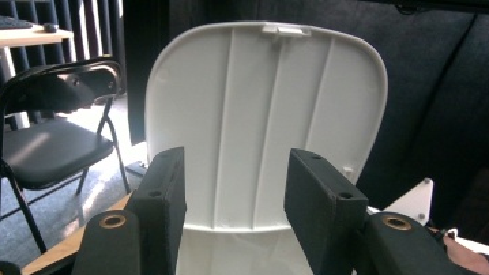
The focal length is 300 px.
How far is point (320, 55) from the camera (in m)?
0.190
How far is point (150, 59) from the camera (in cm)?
142.5
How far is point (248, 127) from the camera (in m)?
0.206
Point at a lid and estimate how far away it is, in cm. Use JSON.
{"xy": [264, 89], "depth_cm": 19.6}
